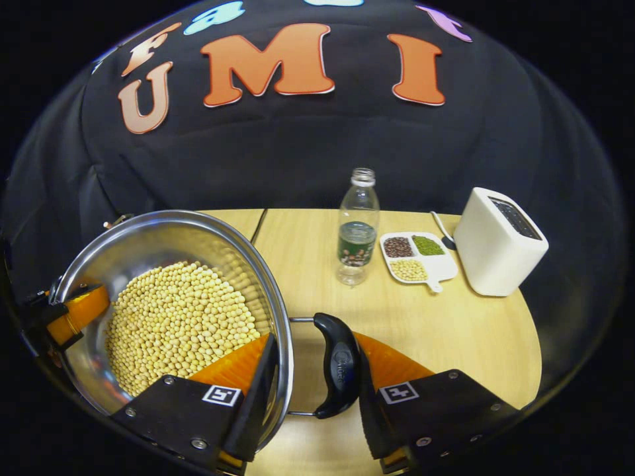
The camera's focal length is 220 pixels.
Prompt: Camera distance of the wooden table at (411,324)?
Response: around 11.2 inches

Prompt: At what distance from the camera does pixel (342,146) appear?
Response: around 20.2 inches

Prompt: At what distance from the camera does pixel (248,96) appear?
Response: around 15.8 inches

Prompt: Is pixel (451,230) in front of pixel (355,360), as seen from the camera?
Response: no

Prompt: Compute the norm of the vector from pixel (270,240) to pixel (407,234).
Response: around 12.3 inches

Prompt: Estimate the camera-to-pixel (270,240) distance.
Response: around 18.5 inches

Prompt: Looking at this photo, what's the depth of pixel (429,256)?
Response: around 15.3 inches

